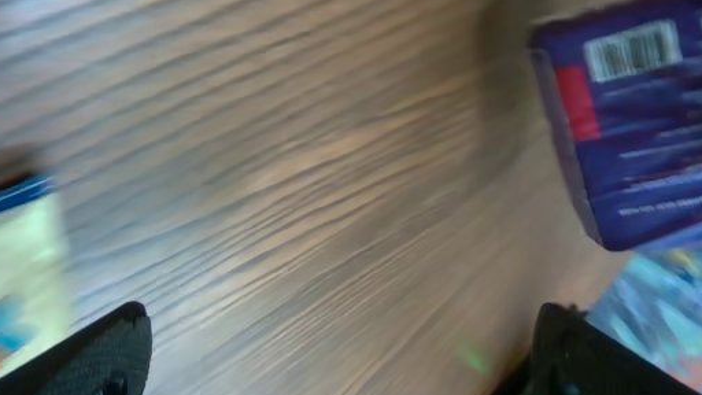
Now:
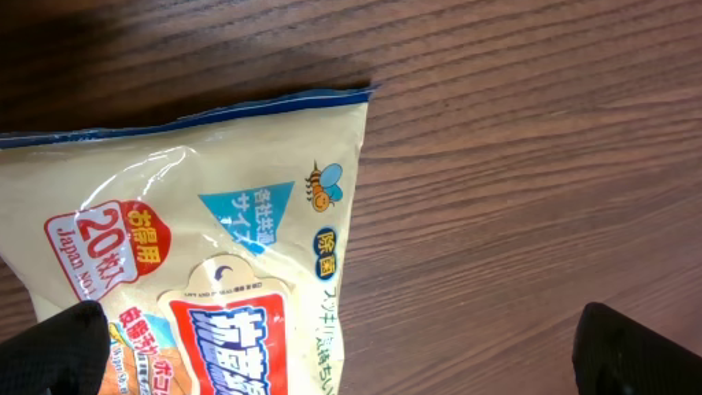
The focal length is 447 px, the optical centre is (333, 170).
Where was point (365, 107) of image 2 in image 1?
[48, 202]
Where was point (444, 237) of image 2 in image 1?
[244, 306]
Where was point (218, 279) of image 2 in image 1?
out of view
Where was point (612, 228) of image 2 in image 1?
[436, 227]
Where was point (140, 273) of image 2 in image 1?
out of view
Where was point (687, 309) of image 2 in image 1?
[533, 269]
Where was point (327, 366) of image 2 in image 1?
out of view
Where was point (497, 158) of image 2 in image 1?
[274, 203]
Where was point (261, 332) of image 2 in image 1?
out of view
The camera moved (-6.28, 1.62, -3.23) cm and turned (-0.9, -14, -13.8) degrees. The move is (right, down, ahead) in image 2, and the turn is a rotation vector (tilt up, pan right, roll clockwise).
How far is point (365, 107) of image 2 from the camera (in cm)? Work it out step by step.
Match in image 1: (48, 202)
Lens distortion: small
With the camera's turn undone = (48, 202) rotated by (0.9, 14, 13.8) degrees = (184, 143)
Shift in x = 184 - 365 = -181 px
Pixels from centre = 184 - 333 = -149 px
Depth = (focal length × move right - pixels from centre × move ahead) / shift = (447 × (-6.28) - (-149) × (-3.23)) / (-181) = (-2807.16 - 481.27) / (-181) = -3288.43 / (-181) = 18.2 cm
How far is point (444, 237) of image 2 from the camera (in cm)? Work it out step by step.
Match in image 1: (244, 306)
Lens distortion: small
With the camera's turn undone = (244, 306) rotated by (0.9, 14, 13.8) degrees = (325, 283)
Shift in x = 325 - 444 = -119 px
Pixels from centre = 325 - 333 = -8 px
Depth = (focal length × move right - pixels from centre × move ahead) / shift = (447 × (-6.28) - (-8) × (-3.23)) / (-119) = (-2807.16 - 25.84) / (-119) = -2833 / (-119) = 23.8 cm
